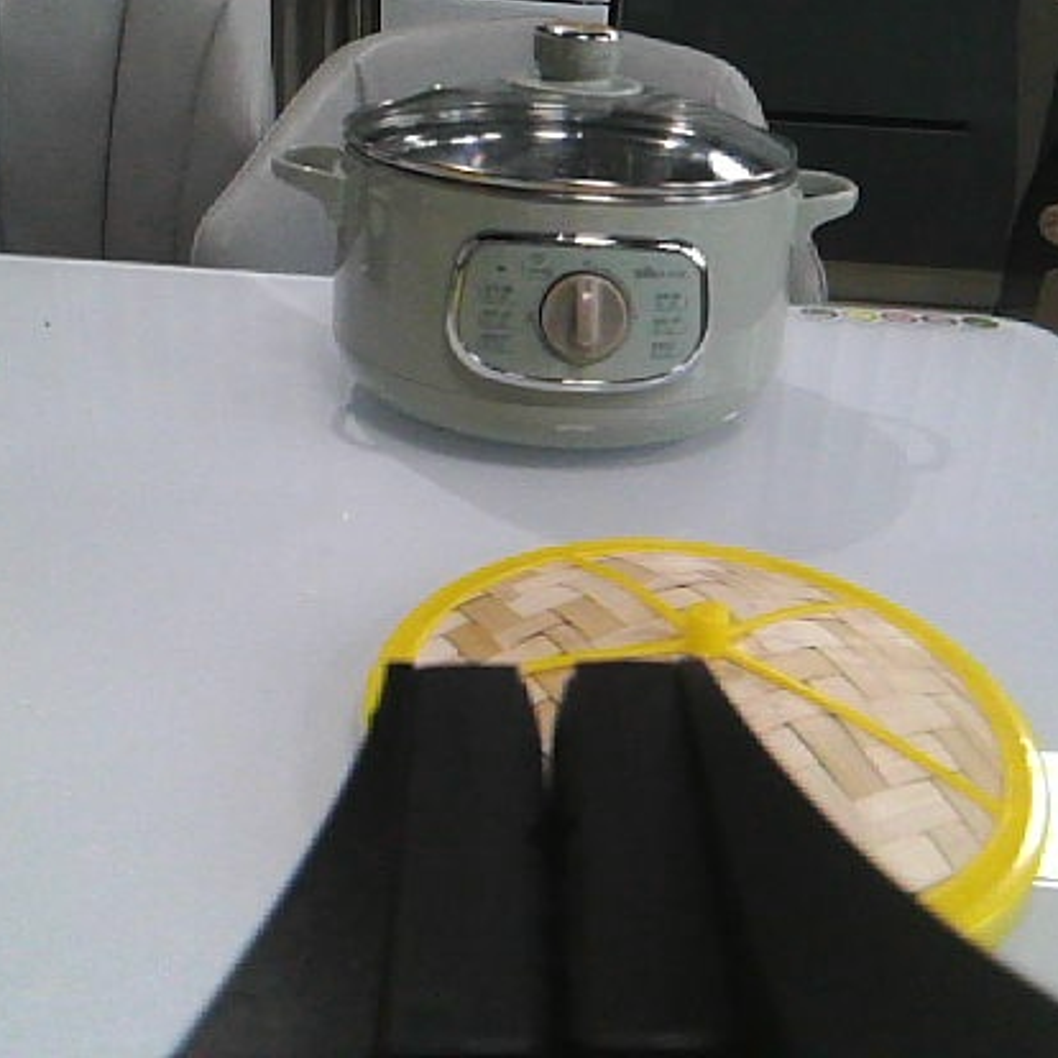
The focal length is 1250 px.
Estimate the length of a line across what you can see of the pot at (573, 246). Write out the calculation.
Actual size ≈ 25.7 cm
Opposite edges: (345, 356), (794, 151)
Apparent size = √((794 − 345)² + (356 − 151)²) = 494 px
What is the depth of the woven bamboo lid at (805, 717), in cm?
42.1
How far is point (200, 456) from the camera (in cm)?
60.9
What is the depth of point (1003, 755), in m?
0.40
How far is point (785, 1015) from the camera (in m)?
0.07
